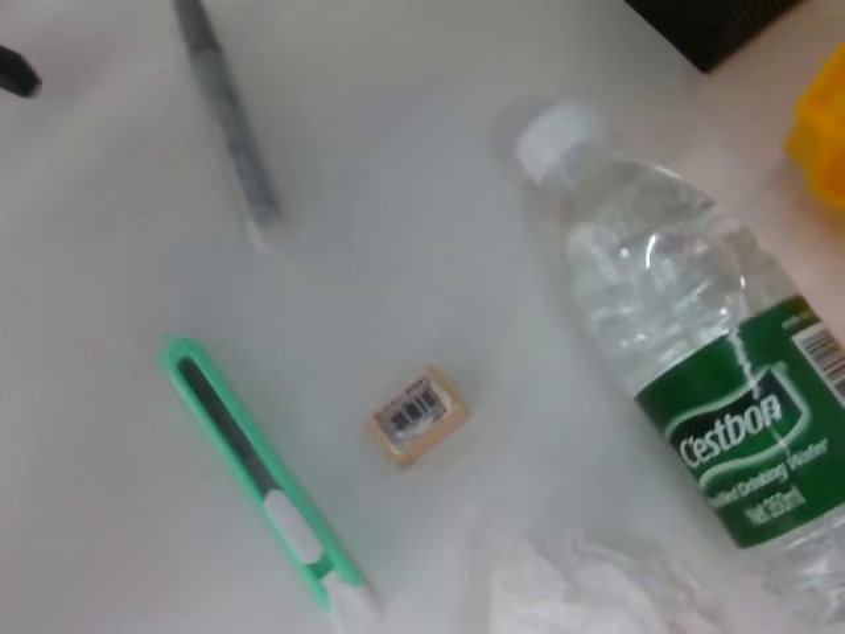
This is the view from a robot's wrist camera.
If the bottle near (710, 337) tows the eraser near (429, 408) behind it, which way is the pair heading in the image, right or left? Return JSON. Answer: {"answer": "right"}
After rotating the frame by 180°, which direction from the eraser, left or right, would you look to find the bottle near (710, 337)? Return JSON. Answer: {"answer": "left"}
